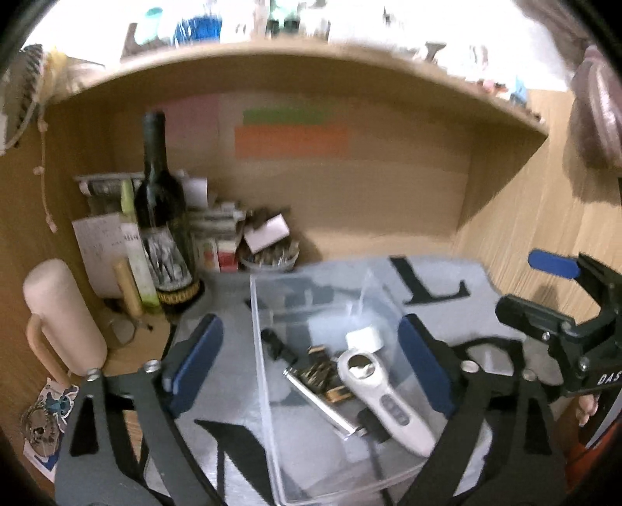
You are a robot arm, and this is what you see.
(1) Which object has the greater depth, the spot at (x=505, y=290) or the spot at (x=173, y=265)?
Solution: spot at (x=505, y=290)
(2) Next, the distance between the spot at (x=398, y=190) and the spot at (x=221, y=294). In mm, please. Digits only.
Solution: 377
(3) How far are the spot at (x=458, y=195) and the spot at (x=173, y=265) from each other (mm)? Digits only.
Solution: 563
